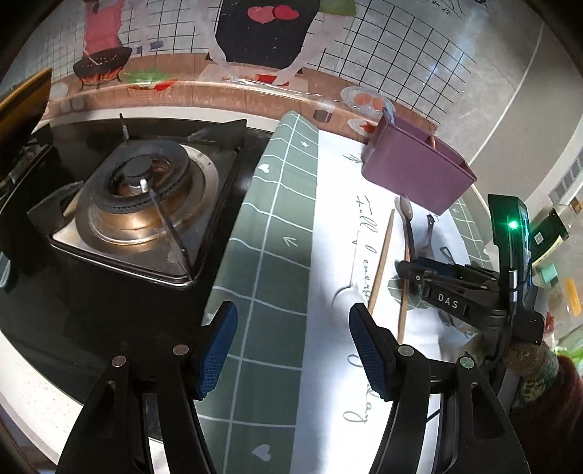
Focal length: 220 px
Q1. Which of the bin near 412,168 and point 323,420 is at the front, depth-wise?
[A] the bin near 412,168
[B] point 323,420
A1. B

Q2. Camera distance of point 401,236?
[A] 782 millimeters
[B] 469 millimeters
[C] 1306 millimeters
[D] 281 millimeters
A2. D

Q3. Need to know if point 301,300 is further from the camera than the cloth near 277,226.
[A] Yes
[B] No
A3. B

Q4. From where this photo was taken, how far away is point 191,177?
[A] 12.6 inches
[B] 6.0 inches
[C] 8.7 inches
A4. C

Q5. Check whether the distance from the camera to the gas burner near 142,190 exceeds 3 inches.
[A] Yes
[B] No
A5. A

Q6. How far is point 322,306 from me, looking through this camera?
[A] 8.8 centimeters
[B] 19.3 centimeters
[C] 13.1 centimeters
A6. B

